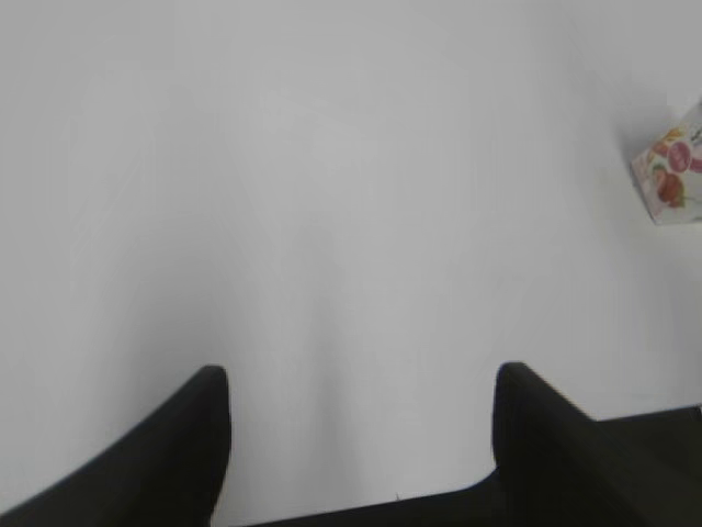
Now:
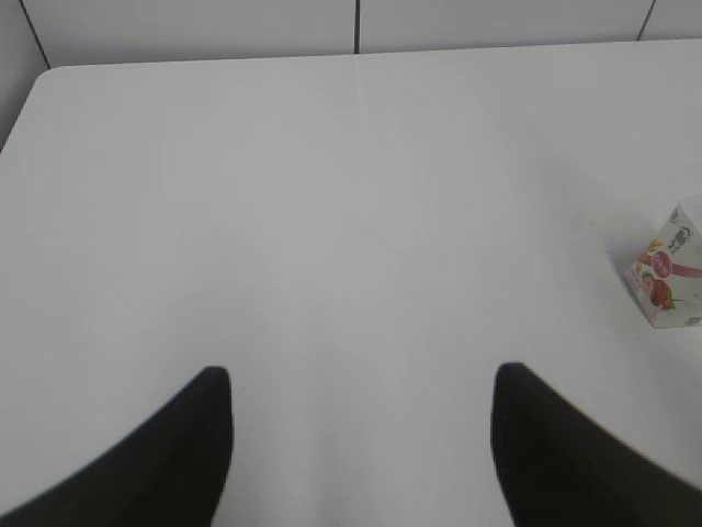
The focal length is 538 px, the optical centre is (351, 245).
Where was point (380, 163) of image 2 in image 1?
[360, 20]
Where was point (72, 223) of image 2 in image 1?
out of view
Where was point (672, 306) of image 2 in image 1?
[682, 204]
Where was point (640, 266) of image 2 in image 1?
[652, 156]
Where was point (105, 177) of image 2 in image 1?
[29, 35]
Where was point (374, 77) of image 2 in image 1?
out of view
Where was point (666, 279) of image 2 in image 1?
[681, 174]
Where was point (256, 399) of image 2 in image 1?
[224, 306]
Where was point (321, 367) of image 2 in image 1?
[295, 270]
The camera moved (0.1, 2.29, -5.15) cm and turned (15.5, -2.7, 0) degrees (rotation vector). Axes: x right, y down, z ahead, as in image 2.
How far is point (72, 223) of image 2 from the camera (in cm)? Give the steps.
Match in image 1: out of view, so can't triangulate
Depth by eye: about 49.6 cm
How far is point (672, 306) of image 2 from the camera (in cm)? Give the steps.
Match in image 1: (682, 204)
Lens distortion: small
Corrected for the turn = (682, 204) rotated by (-15.5, 2.7, 0) degrees = (724, 352)
Parallax in x = 724 - 672 = 52 px
Pixels from centre = 724 - 351 = 373 px
Depth = (focal length * move right - pixels from centre * move ahead) / parallax = (538 * 0.1 - 373 * (-5.15)) / 52 = (53.8 - (-1920.95)) / 52 = 1974.75 / 52 = 38.0 cm
